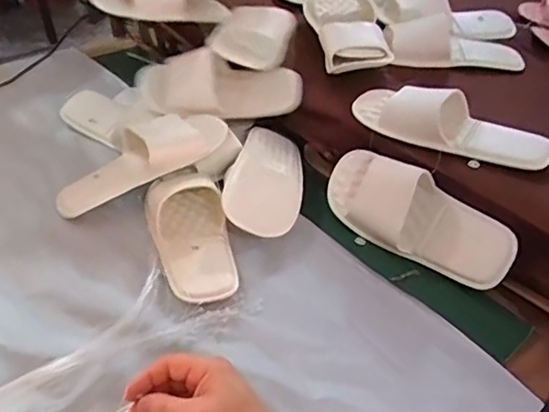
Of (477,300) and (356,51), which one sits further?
(356,51)

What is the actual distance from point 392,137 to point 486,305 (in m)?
0.234

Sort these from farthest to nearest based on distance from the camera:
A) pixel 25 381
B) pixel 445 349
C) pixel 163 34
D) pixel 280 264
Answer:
pixel 163 34 > pixel 280 264 > pixel 445 349 > pixel 25 381

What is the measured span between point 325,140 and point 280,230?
175 millimetres

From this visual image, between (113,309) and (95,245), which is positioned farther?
(95,245)

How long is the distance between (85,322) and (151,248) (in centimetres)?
11.7

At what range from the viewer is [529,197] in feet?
2.172

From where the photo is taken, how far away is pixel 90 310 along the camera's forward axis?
588 millimetres

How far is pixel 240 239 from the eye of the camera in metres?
0.674

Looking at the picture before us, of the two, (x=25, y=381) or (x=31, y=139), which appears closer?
(x=25, y=381)

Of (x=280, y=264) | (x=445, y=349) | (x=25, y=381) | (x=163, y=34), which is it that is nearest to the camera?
(x=25, y=381)

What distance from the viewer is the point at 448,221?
0.661 meters

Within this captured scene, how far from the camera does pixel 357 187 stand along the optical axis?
718 millimetres

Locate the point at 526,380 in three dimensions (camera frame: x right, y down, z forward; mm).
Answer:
(260, 180, 566)

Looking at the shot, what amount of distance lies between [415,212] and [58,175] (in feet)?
1.590

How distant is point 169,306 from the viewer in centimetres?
58.6

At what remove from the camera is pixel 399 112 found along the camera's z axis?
2.317ft

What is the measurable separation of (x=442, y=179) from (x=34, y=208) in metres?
0.516

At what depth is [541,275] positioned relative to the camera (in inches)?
24.11

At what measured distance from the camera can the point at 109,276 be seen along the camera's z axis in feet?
2.052

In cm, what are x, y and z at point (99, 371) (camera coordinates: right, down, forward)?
(-17.0, 16.0, 53.1)

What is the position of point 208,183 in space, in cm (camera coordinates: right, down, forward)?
(-8.4, -2.9, 69.7)

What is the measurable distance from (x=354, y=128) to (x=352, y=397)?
1.156 feet
